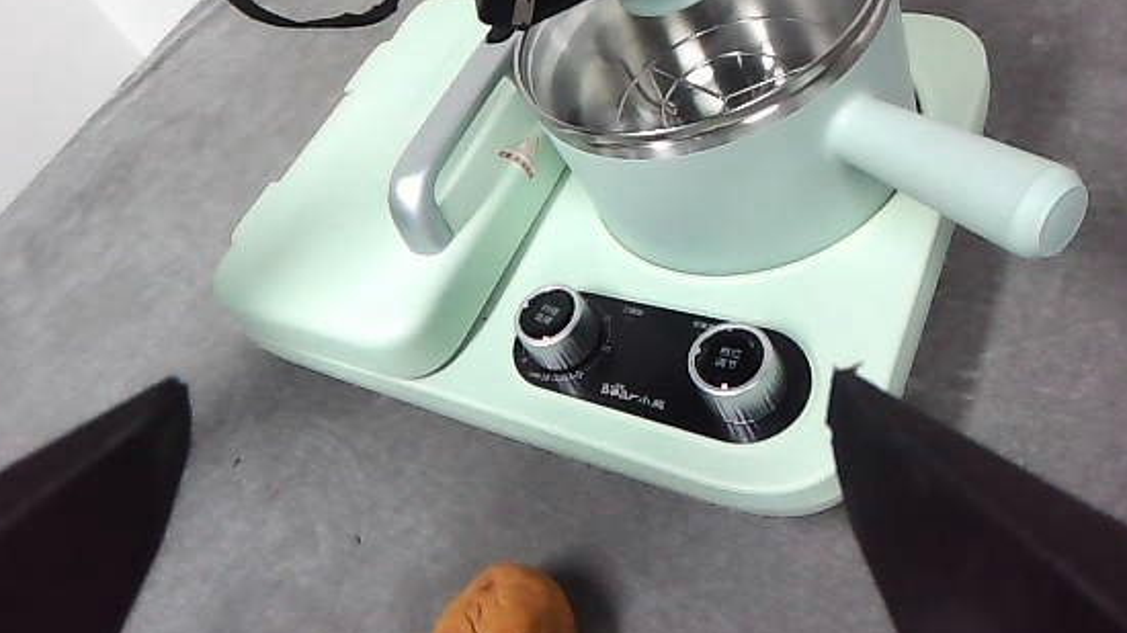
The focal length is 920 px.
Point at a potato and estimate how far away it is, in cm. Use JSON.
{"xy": [496, 627], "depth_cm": 34.6}
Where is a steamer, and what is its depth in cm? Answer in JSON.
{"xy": [761, 189], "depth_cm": 35.6}
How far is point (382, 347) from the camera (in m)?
0.42
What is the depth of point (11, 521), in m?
0.09
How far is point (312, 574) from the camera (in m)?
0.46
